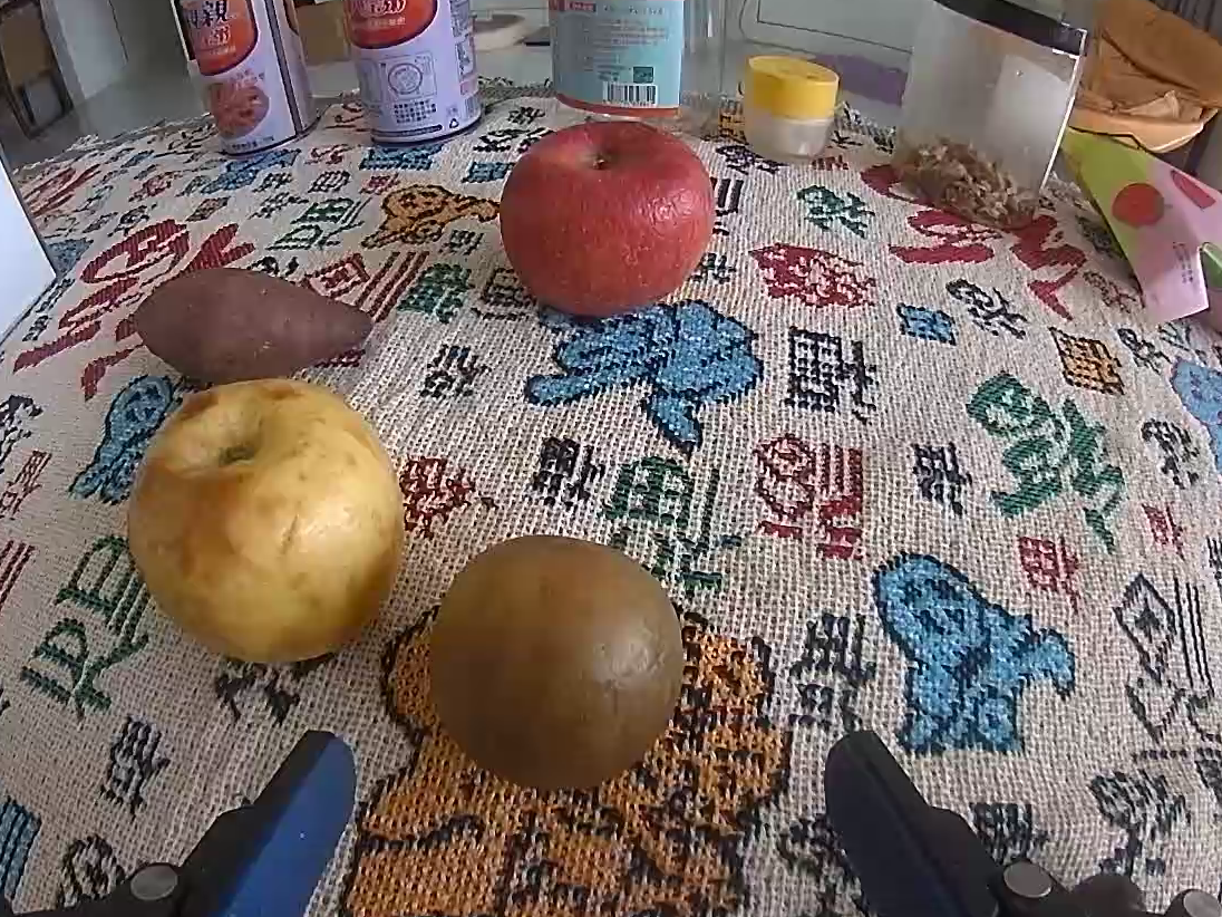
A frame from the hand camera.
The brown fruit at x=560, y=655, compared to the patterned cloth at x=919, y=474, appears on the left side in the image.
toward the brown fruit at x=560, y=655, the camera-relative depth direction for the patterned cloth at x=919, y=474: closer
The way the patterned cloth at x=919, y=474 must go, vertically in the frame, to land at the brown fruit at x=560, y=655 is down.
